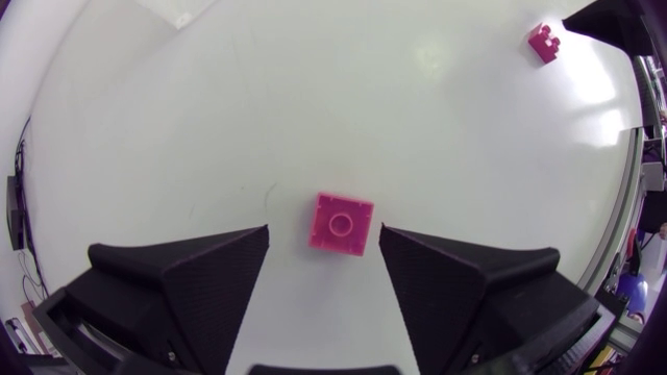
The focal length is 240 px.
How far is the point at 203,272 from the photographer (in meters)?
0.06

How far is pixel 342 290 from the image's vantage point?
0.487 feet

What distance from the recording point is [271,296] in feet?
0.50

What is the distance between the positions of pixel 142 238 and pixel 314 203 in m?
0.16

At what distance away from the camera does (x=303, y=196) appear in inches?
5.97

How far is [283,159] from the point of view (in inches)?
6.03

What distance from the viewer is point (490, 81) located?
14.5 cm

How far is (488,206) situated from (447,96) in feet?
0.28

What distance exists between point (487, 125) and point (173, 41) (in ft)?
0.91

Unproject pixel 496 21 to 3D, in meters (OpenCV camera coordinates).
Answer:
(0.165, -0.142, 0.146)

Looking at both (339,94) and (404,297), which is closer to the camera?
(404,297)

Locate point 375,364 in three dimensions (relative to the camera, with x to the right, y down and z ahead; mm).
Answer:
(43, 162, 145)

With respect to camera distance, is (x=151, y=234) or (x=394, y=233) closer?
(x=394, y=233)

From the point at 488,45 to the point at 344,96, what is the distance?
0.462ft

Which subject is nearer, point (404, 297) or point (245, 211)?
point (404, 297)

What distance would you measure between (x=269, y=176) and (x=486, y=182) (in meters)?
0.15

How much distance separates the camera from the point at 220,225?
15.5 centimetres

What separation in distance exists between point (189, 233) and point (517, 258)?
19.4 cm

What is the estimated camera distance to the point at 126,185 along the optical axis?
163mm

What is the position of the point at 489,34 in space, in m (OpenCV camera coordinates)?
(0.147, -0.120, 0.146)

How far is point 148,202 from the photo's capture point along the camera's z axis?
6.30 inches
